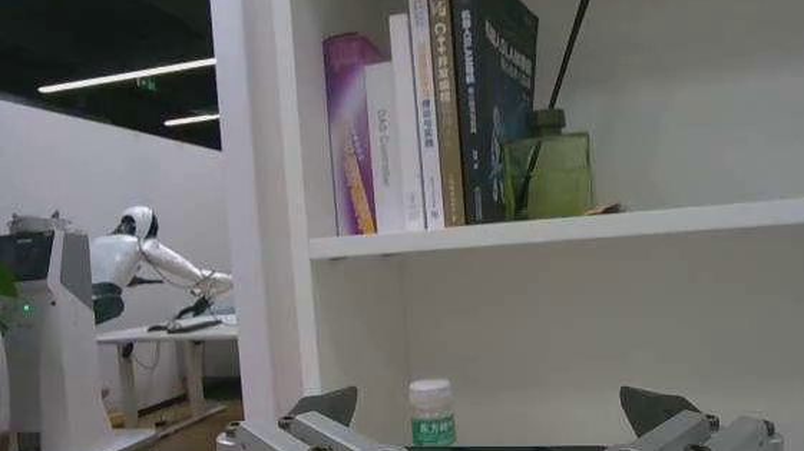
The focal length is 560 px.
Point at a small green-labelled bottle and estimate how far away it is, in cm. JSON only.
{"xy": [432, 414], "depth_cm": 51.3}
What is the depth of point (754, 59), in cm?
63.3
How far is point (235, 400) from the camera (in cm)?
427.1
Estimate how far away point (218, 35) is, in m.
0.80
